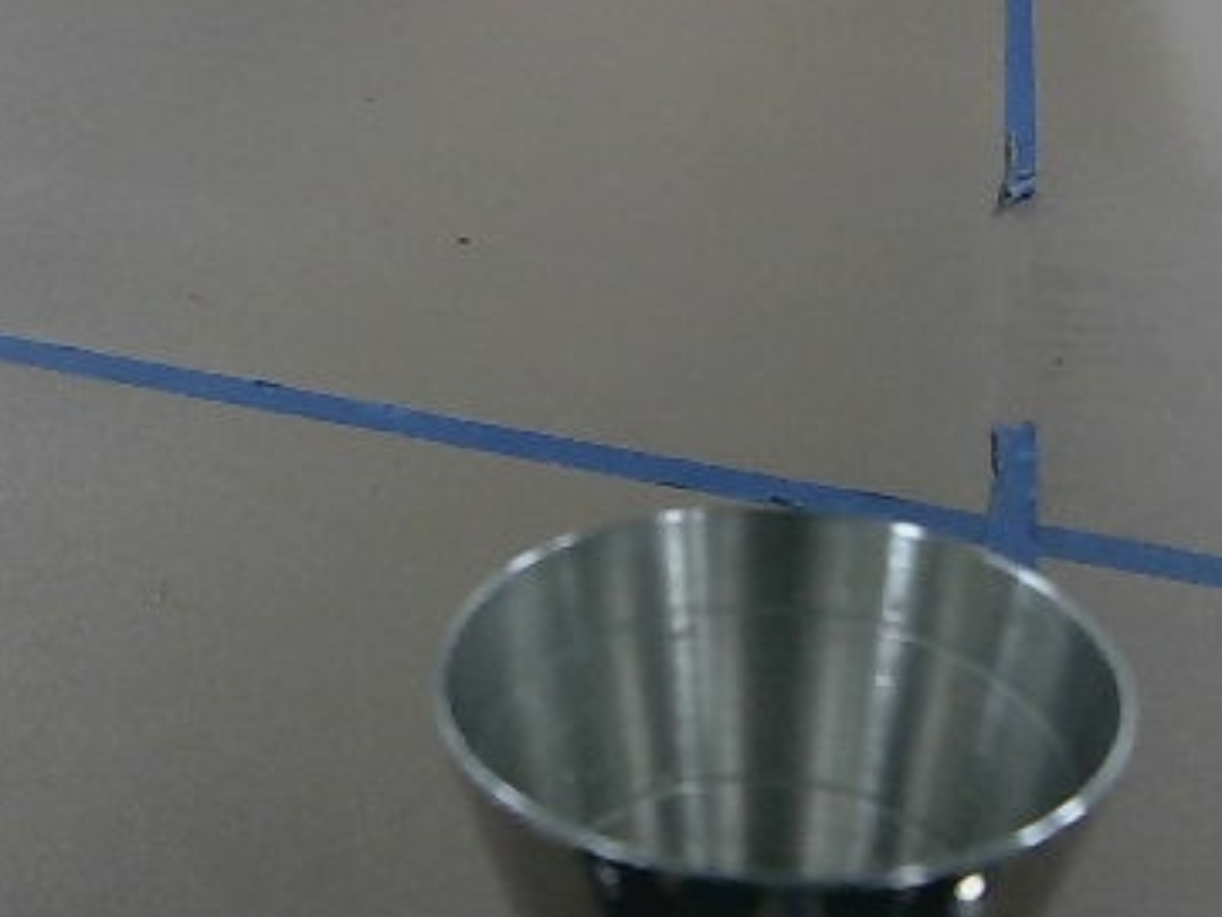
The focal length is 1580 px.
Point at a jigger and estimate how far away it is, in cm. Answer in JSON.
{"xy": [789, 759], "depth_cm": 13.2}
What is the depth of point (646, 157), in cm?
46.8
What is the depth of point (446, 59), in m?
0.52
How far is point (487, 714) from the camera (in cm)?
12.5
